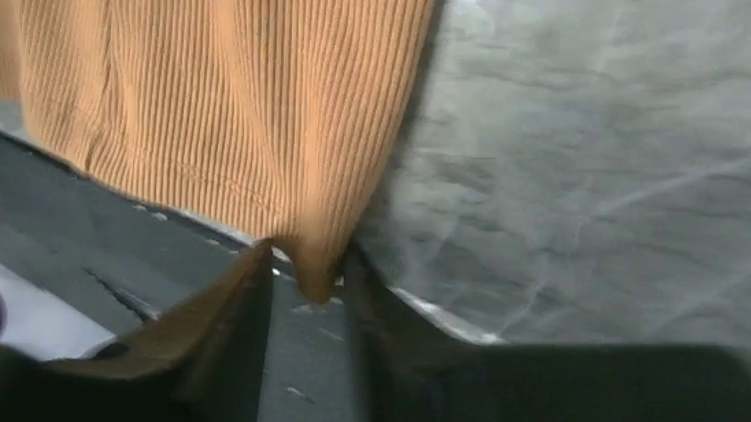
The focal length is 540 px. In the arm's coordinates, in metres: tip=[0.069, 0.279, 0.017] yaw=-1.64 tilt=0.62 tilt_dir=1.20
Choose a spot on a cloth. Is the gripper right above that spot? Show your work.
Cloth: pixel (203, 29)
Where the gripper would land: (306, 254)
Error right in the image ~ -0.031 m
Error up in the image ~ 0.057 m
Image right, in the arm's axes = (cos(yaw), sin(yaw)) = (cos(-1.64), sin(-1.64)) = (-0.069, -0.998)
Image up, in the arm's axes = (-sin(yaw), cos(yaw)) = (0.998, -0.069)
Move = error right * image right + error up * image up = -0.031 * (-0.069, -0.998) + 0.057 * (0.998, -0.069) = (0.059, 0.027) m
Target = tip + move = (0.069, 0.279) + (0.059, 0.027) = (0.128, 0.306) m
Distance to move = sqrt(0.059**2 + 0.027**2) = 0.065 m
Lined up (within 0.02 m)? 0.065 >= 0.02, so no
